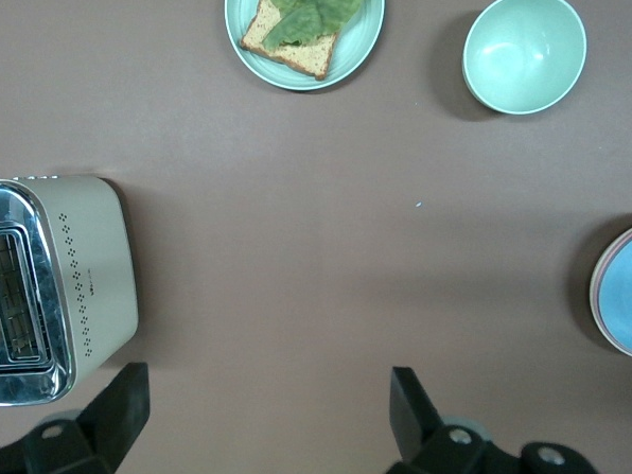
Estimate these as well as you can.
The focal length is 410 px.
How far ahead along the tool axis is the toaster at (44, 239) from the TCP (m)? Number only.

0.260

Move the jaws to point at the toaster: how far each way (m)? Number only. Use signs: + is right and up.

[-0.250, 0.034]

